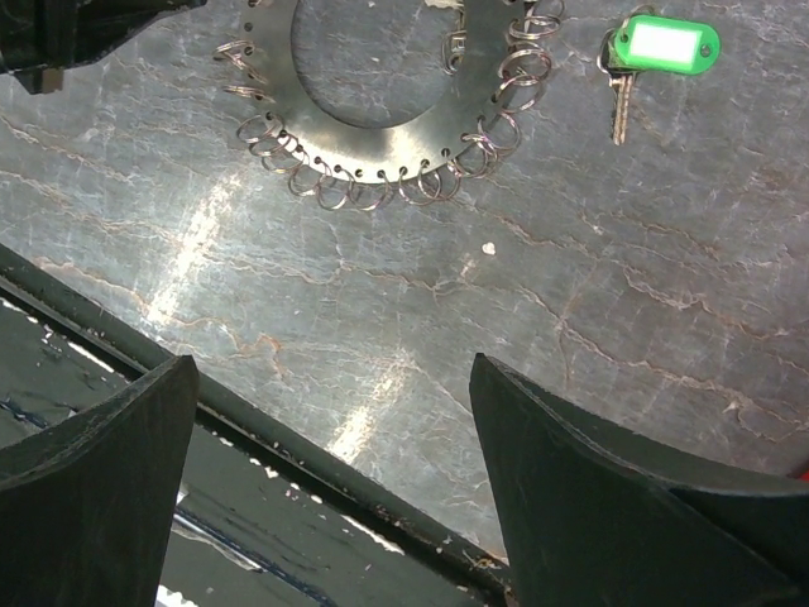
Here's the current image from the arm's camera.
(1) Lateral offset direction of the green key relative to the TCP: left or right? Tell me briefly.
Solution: Right.
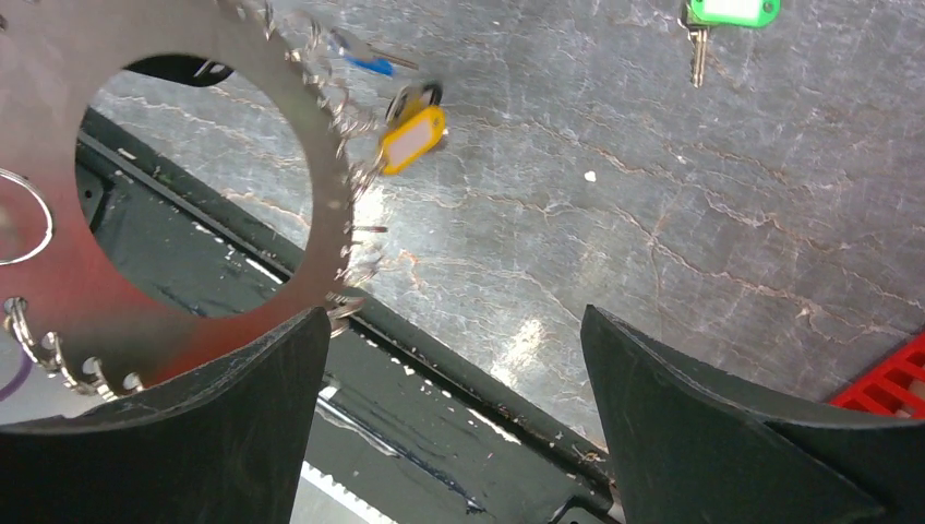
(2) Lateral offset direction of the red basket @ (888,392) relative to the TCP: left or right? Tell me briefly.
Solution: Right.
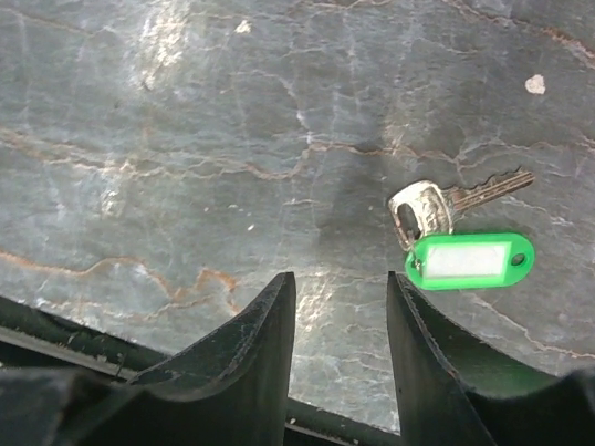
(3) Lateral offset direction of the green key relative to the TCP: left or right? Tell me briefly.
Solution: Right.
